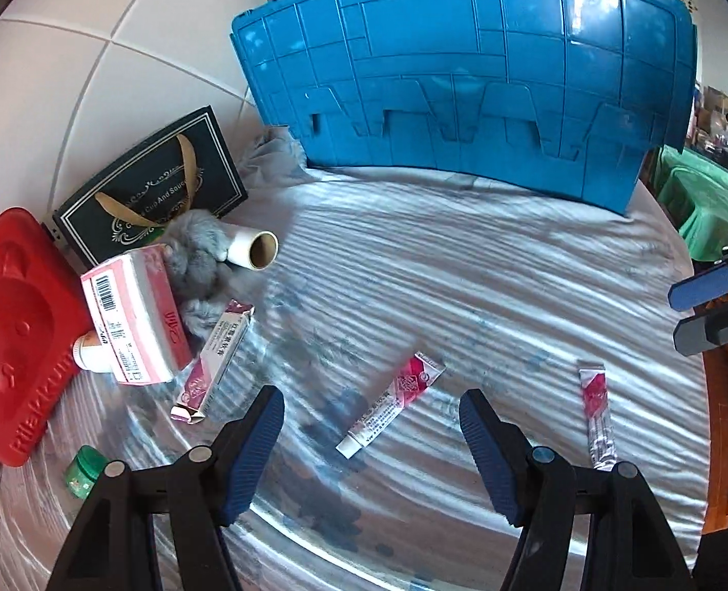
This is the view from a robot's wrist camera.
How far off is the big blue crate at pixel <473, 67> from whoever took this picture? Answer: Approx. 237 mm
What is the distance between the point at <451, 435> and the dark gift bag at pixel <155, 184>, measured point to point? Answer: Approx. 450 mm
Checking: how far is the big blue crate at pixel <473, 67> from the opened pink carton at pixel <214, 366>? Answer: Approx. 366 mm
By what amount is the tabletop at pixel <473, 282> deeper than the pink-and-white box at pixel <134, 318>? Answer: Approx. 59 mm
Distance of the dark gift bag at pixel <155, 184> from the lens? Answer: Approx. 344 mm
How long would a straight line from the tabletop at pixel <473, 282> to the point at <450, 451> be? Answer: Approx. 149 mm
